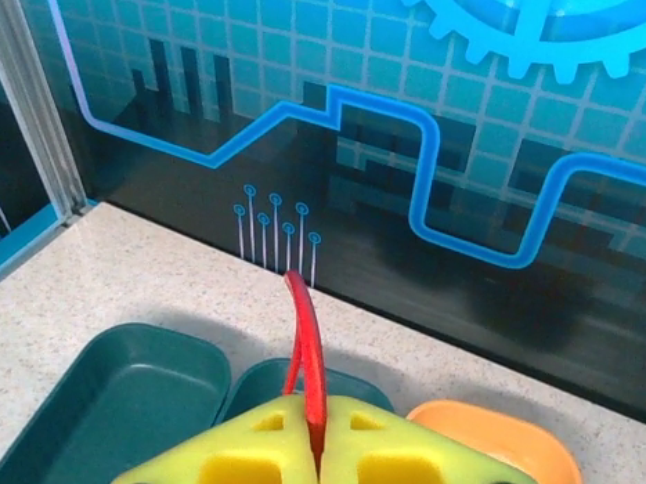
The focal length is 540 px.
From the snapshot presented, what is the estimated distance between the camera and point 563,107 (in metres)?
0.437

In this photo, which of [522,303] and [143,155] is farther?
[143,155]

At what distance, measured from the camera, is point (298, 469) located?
2.66 inches

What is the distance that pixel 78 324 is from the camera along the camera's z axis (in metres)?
0.668

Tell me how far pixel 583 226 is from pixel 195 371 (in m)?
0.424

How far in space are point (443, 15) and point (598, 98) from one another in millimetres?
138

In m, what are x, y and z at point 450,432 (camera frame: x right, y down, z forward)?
(0.128, 0.191, 0.552)

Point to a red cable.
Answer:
[303, 329]

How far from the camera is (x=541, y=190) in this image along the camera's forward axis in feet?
1.612

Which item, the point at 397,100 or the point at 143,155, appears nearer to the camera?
the point at 397,100

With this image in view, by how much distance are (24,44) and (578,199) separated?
2.227 feet

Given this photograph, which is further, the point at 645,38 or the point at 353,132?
the point at 353,132

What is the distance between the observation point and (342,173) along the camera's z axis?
23.08 inches

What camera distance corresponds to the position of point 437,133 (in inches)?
19.83

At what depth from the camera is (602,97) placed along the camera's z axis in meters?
0.419

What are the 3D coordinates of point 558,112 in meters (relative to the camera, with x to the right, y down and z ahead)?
(0.192, -0.106, 0.442)

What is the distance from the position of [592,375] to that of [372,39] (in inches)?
16.95

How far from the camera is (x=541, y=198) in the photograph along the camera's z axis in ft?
1.628
